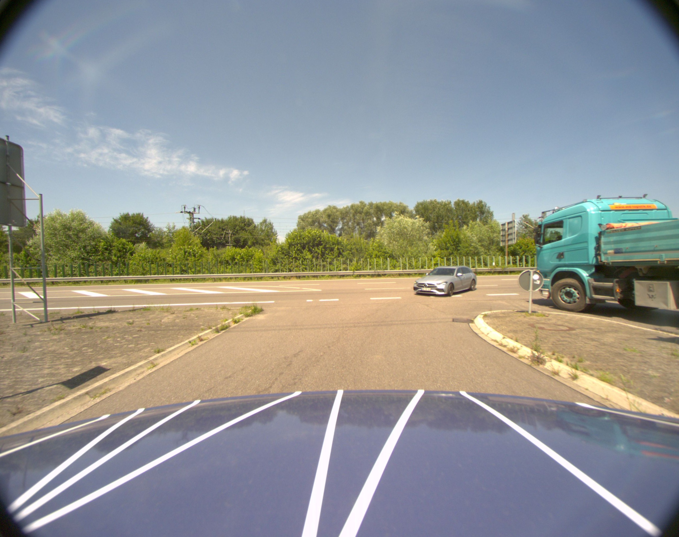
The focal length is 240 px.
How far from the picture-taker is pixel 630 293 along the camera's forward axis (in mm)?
6212

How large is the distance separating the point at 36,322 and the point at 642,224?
18.6 m

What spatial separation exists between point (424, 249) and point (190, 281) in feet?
80.5

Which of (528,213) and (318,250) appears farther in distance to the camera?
(528,213)

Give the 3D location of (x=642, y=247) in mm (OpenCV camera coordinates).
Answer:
(7070, -545, 5580)

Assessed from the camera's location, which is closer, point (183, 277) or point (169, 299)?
point (169, 299)

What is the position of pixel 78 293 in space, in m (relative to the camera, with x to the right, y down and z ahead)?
(-17.72, 1.53, 16.14)

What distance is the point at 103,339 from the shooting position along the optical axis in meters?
5.63

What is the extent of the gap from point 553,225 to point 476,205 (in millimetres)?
71747

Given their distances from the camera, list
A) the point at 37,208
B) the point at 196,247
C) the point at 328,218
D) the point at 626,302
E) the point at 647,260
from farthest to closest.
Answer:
the point at 328,218, the point at 196,247, the point at 37,208, the point at 626,302, the point at 647,260

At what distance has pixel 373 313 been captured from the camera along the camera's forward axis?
336 inches

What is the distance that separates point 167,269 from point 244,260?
744 centimetres

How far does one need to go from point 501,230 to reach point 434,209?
3957cm

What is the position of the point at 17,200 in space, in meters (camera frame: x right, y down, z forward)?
(-9.89, -2.17, 7.30)

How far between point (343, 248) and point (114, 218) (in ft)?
177

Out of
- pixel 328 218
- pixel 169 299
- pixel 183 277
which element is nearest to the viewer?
pixel 169 299

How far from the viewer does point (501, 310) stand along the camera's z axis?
8.59 m

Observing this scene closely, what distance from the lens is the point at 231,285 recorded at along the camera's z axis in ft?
64.8

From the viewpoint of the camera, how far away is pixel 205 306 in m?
11.0

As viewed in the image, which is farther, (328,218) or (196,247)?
(328,218)

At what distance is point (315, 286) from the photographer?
17843 mm

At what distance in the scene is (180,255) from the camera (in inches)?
974

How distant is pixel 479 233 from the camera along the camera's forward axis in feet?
93.4
